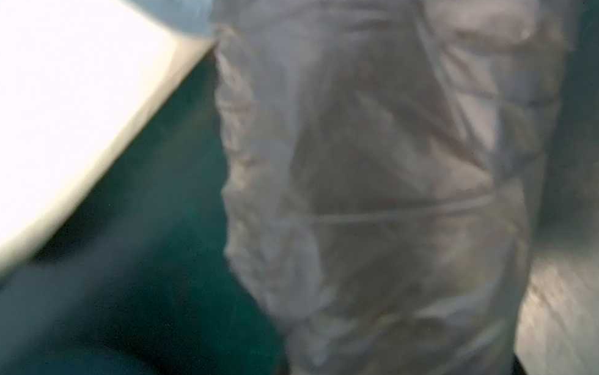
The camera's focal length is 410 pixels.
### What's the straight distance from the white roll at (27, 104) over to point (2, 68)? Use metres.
Roughly 0.010 metres.

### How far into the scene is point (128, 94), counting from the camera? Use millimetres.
Roughly 118 millimetres.

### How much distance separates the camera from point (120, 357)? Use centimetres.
Roughly 16.3 centimetres.

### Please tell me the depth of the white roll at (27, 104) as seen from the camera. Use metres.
Roughly 0.121 metres.

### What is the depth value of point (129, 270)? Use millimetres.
Roughly 173 millimetres.

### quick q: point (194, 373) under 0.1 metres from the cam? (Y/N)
N.

